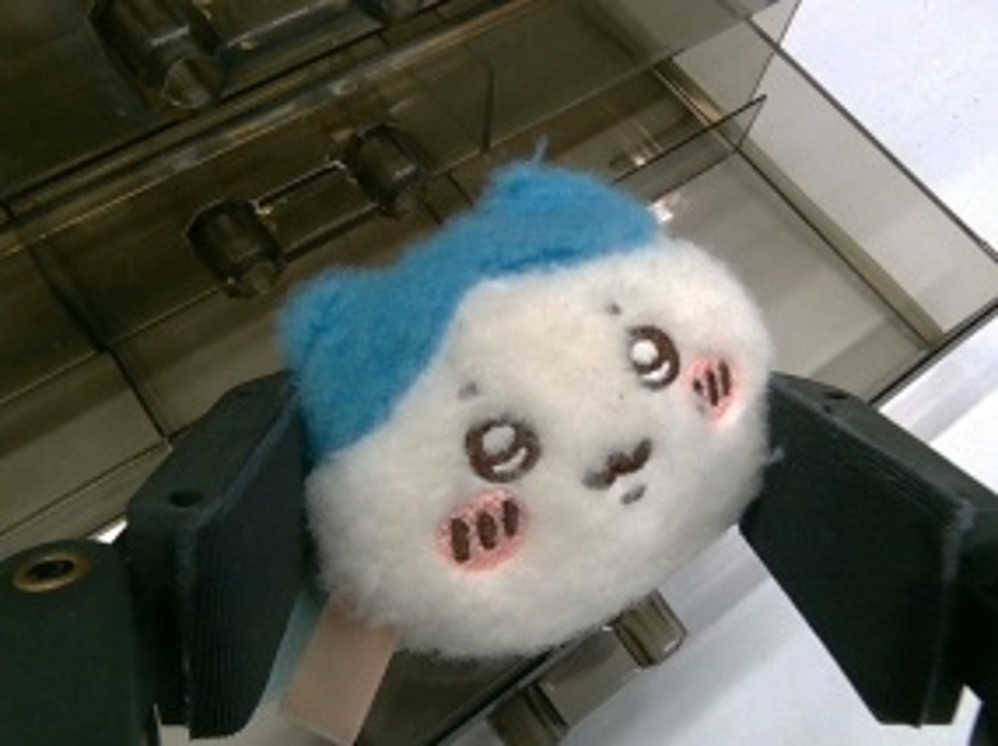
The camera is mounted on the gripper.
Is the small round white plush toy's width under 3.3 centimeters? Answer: no
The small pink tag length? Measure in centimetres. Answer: 1.4 centimeters.
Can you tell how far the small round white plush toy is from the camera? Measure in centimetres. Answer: Its depth is about 8.2 centimeters.
